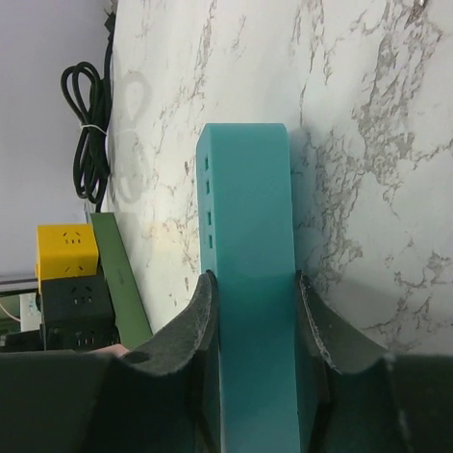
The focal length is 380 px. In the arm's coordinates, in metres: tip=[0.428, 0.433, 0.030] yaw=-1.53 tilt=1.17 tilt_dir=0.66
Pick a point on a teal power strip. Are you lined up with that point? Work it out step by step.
Teal power strip: pixel (242, 159)
Where the gripper would land if lowered vertically: (306, 278)
Offset right in the image ≈ 0.001 m
Offset up in the image ≈ 0.048 m
Image right, in the arm's axes = (cos(yaw), sin(yaw)) = (cos(-1.53), sin(-1.53)) = (0.041, -0.999)
Image up, in the arm's axes = (-sin(yaw), cos(yaw)) = (0.999, 0.041)
Move = offset right · image right + offset up · image up = 0.001 · (0.041, -0.999) + 0.048 · (0.999, 0.041) = (0.048, 0.001) m
Goal = tip + move = (0.428, 0.433) + (0.048, 0.001) = (0.476, 0.434) m
Distance to move = √(0.048² + 0.001²) = 0.048 m
Lined up (within 0.02 m)? 0.048 ≥ 0.02, so no
